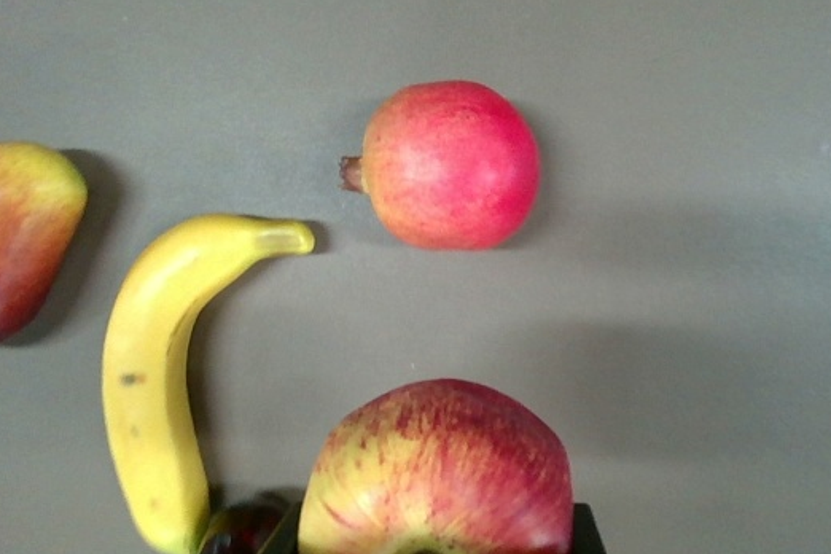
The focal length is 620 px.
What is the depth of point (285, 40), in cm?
30.5
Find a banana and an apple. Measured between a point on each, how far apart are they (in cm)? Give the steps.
Banana: pixel (158, 376), depth ≈ 30.1 cm
Apple: pixel (435, 532), depth ≈ 13.2 cm
Offset in the image plane ≈ 14.9 cm
Depth offset = 30.1 - 13.2 = 16.9 cm
Distance = √(offset in the image plane² + depth offset²) = √(14.9² + 16.9²) = 22.5 cm
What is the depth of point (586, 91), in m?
0.302
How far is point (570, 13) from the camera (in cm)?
29.6
